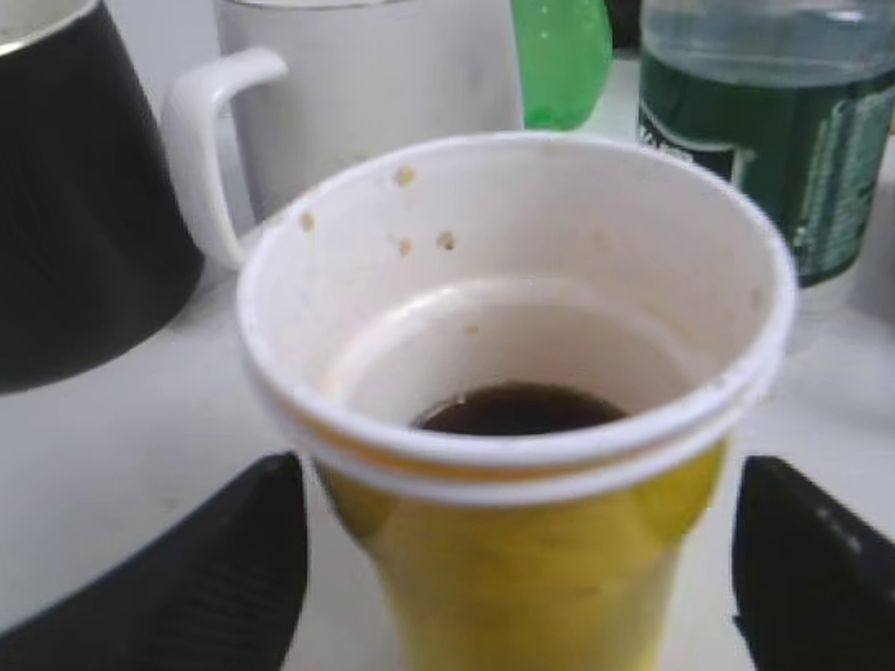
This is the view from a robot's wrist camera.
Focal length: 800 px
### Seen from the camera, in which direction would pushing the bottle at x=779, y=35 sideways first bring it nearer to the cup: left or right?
left

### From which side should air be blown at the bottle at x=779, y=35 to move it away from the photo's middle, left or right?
left

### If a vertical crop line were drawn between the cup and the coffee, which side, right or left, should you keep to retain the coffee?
right

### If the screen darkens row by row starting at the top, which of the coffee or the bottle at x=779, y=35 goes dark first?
the bottle

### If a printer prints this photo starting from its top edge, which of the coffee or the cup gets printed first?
the cup

